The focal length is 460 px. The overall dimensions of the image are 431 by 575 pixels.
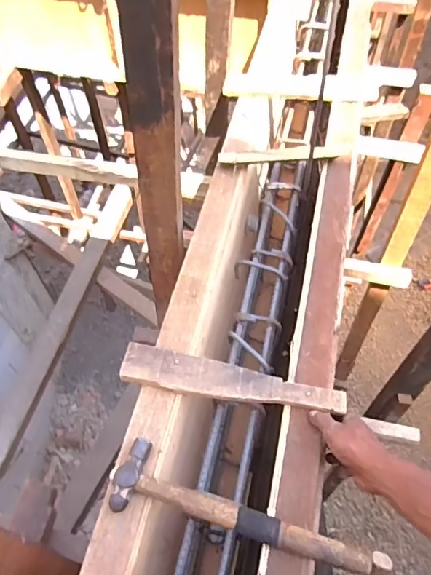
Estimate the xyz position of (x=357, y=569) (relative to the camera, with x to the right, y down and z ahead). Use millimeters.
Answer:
(163, 324, 523)

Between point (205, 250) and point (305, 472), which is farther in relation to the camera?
point (205, 250)

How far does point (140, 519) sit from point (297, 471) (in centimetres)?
21.6

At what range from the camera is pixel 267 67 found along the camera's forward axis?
5.073 feet

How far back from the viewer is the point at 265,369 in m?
0.75

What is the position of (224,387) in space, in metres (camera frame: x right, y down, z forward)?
(0.013, 0.148, 0.679)

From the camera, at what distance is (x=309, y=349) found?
2.358 feet

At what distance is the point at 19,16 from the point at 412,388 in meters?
1.89

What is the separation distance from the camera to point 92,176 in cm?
152.2

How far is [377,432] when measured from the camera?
4.283ft

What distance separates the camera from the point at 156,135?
2.283 ft

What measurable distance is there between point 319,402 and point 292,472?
10.3 centimetres

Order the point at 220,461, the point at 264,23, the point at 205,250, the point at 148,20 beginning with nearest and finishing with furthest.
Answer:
the point at 148,20 → the point at 205,250 → the point at 220,461 → the point at 264,23

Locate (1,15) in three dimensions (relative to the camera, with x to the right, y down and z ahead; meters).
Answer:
(-0.810, -1.030, 1.786)

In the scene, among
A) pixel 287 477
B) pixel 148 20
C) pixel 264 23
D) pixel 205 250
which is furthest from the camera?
pixel 264 23

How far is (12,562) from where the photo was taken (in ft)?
1.94

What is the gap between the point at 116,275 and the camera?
2.52 m

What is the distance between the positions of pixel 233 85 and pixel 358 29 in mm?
530

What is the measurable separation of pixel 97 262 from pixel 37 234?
1.776 ft

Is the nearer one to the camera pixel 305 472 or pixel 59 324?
pixel 305 472

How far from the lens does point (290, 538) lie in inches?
21.51

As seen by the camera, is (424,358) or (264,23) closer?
(424,358)

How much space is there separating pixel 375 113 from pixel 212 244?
4.887 ft
